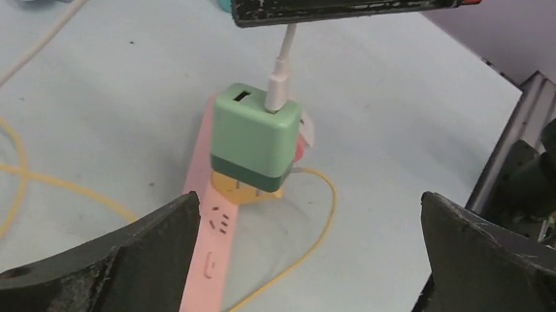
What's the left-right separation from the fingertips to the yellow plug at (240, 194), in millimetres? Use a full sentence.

Centering the tool tip on the yellow plug at (240, 194) calls for a sideways translation of 54 millimetres left.

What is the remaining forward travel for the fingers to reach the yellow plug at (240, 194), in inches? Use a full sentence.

The yellow plug at (240, 194) lies ahead of the gripper tips, along the gripper axis, by 3.3 inches.

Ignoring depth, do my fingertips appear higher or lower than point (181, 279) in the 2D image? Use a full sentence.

The fingertips are higher in the 2D image.

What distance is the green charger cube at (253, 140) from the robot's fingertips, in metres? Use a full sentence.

The gap from the gripper tips to the green charger cube at (253, 140) is around 0.047 metres.

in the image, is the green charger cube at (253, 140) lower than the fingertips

No.

